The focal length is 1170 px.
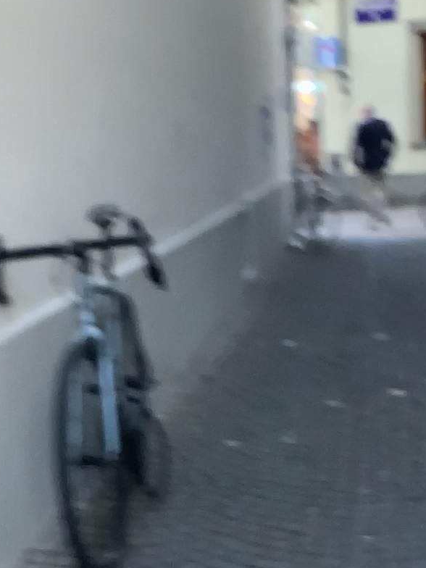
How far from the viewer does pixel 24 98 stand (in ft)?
12.6

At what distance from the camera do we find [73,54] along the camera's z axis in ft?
14.6

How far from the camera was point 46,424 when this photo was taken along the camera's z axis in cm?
372

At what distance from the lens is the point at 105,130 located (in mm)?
4898
